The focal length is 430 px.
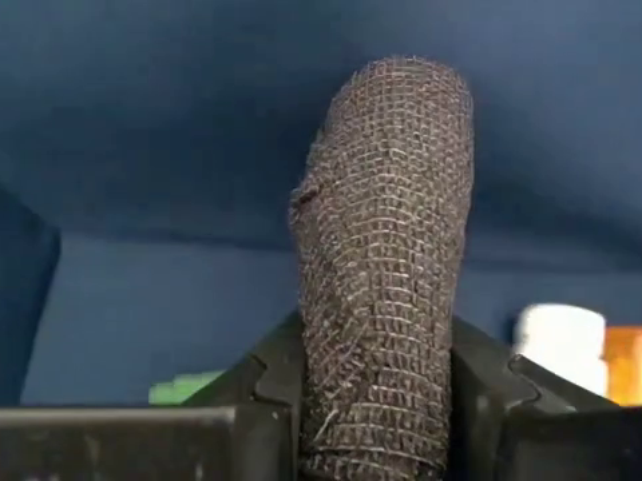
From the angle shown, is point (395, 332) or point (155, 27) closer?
point (395, 332)

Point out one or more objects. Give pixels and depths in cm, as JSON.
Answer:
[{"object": "black bar", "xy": [387, 201], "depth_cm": 7.7}]

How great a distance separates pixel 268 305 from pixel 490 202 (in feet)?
0.397

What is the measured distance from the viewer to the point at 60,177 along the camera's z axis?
0.612 feet

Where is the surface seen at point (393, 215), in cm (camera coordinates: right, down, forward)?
(1.3, -0.4, 7.6)

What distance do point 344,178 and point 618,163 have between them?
14.2cm

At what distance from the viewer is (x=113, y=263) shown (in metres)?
0.228

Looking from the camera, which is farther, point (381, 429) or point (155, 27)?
point (155, 27)

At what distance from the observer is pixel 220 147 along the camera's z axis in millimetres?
169

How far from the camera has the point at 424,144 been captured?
8.3cm

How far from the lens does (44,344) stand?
214 mm

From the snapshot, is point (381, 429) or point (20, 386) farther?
point (20, 386)

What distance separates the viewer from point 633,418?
0.038 meters

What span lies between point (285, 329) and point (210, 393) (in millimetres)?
26

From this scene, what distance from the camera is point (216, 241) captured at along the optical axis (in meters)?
0.233

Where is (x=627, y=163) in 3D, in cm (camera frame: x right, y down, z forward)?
(11.9, -3.0, 16.7)

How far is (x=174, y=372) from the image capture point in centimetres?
21.5

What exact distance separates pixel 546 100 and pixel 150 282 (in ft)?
0.648
